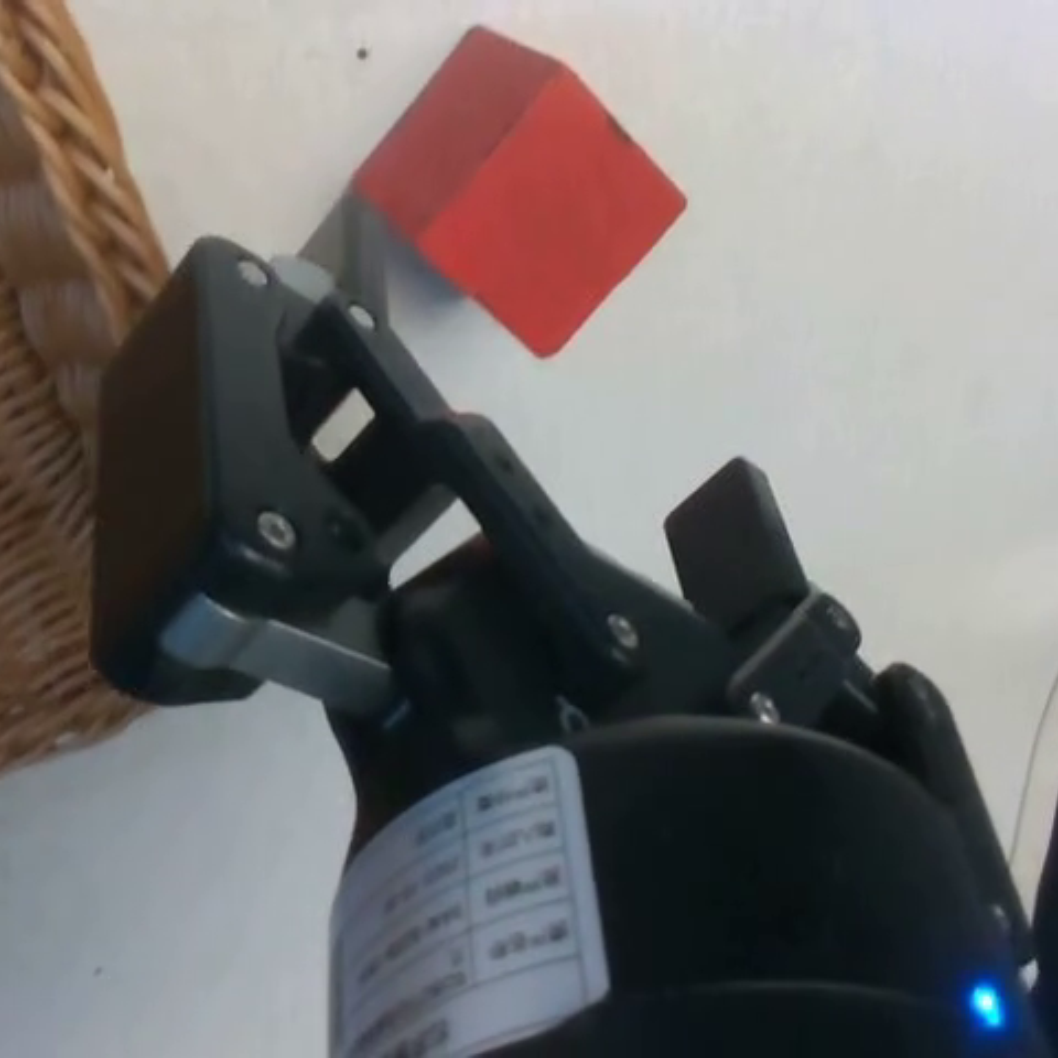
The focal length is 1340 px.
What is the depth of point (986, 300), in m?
0.413
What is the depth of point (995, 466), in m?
0.448
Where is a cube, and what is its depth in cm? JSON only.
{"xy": [519, 190], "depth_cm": 30.0}
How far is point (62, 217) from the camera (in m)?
0.249
